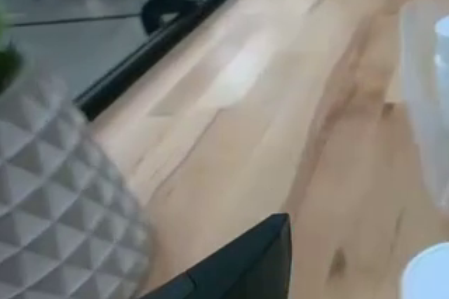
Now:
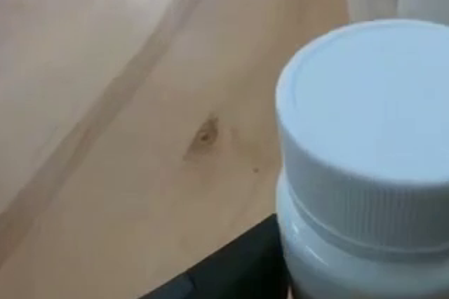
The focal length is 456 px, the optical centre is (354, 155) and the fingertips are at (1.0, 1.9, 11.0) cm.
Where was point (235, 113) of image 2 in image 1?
[355, 246]
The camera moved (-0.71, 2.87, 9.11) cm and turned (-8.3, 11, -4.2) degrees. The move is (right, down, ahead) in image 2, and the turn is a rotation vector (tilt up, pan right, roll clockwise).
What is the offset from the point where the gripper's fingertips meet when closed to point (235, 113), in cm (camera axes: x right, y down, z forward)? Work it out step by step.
In image 1: (355, 246)
Lens distortion: small
Without the rotation = (355, 246) rotated by (8.3, -11, 4.2) degrees = (263, 176)
Parallax in y = 176 − 113 = 63 px
Pixels from centre = 176 − 155 = 21 px
Depth = (focal length × move down − pixels from centre × move ahead) / parallax = (456 × 2.87 − 21 × 9.11) / 63 = (1308.72 − 191.31) / 63 = 1117.41 / 63 = 17.7 cm
Right of the camera = (x − centre x) × depth / focal length = (235 − 354) × 17.7 / 456 = -4.6 cm
Down from the camera = (y − centre y) × depth / focal length = (113 − 155) × 17.7 / 456 = -1.6 cm
From the fingertips = (right, down, depth) − fingertips = (-4.6, -1.6, 17.7) − (1.0, 1.9, 11.0) = (-5.6, -3.5, 6.7) cm
Would closing now pinch that exact spot? no
